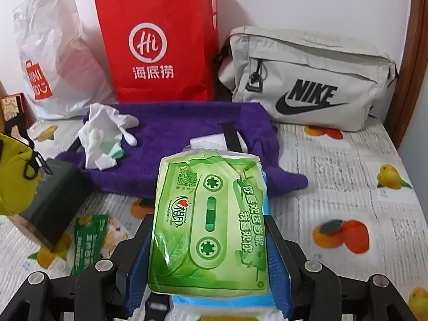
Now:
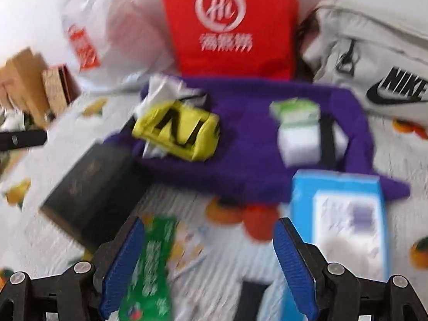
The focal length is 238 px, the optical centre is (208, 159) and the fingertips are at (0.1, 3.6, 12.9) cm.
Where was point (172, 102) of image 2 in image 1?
[108, 124]
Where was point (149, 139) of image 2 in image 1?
[89, 155]
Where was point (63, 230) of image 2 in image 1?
[23, 233]
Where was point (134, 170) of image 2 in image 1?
[78, 178]
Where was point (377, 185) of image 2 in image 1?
[266, 177]
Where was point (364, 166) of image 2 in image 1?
[264, 164]
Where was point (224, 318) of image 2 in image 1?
[145, 289]
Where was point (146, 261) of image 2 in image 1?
[85, 249]
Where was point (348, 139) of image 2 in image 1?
[250, 144]
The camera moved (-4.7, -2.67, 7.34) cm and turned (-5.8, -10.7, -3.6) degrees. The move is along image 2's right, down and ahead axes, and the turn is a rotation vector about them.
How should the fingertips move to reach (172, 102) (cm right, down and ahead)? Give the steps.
In image 1: (108, 124)
Lens distortion: too large to triangulate
Depth ≈ 33.1 cm
Right of the camera ≈ -5.3 cm
Down from the camera ≈ -8.2 cm
From the fingertips = (right, down, depth) - fingertips = (-5.3, -8.2, 33.1) - (0.1, 3.6, 12.9) = (-5.4, -11.8, 20.2) cm
Between the fingers? no
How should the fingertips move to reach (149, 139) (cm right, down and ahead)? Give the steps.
In image 1: (89, 155)
Lens distortion: noticeable, but triangulation still works here
Corrected for the turn = (89, 155) rotated by (5.8, 10.7, 3.6) degrees = (141, 126)
Shift in y = 126 - 139 = -13 px
Pixels from centre = 126 - 159 = -33 px
Depth = (focal length × move down - pixels from centre × move ahead) / shift = (238 × (-2.67) - (-33) × 7.34) / (-13) = (-635.46 - (-242.22)) / (-13) = -393.24 / (-13) = 30.2 cm
Right of the camera ≈ -7.8 cm
Down from the camera ≈ -2.6 cm
From the fingertips = (right, down, depth) - fingertips = (-7.8, -2.6, 30.2) - (0.1, 3.6, 12.9) = (-7.9, -6.2, 17.3) cm
Between the fingers? no
